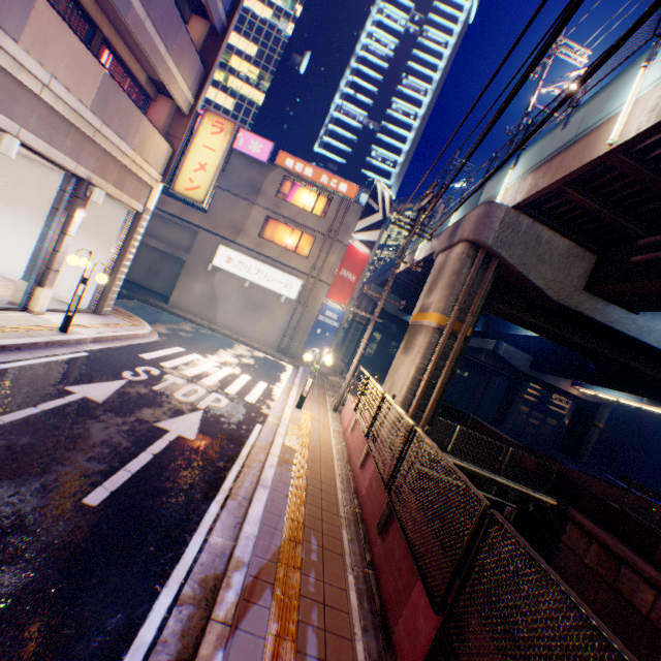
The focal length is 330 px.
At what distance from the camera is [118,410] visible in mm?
6922

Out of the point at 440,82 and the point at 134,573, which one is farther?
the point at 440,82

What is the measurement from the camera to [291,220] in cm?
2284

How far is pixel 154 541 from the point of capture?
4.20m

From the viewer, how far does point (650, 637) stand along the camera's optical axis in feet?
32.5

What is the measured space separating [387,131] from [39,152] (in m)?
52.2

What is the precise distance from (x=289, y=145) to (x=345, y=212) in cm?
3463

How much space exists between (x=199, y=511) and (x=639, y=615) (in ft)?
46.6

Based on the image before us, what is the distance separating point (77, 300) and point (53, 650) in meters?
8.89

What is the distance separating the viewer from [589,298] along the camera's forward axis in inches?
449

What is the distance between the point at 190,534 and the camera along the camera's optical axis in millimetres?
4559

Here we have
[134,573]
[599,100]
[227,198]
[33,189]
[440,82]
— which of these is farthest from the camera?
[440,82]

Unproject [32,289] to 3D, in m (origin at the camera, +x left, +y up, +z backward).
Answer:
(8.71, 1.19, -9.66)

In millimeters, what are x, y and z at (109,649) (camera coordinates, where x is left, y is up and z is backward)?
(1959, -2830, -2936)

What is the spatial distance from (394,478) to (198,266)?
21.2 meters

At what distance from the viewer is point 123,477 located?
200 inches

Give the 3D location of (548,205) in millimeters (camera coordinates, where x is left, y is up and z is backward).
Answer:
(-7090, 4073, -10727)

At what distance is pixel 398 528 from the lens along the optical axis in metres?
4.89

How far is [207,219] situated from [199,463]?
20089mm

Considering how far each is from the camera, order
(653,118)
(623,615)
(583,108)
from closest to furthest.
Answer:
(653,118), (583,108), (623,615)

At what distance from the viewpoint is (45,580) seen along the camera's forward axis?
10.7 ft

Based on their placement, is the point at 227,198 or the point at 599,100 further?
the point at 227,198

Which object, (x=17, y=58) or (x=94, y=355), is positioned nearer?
(x=17, y=58)
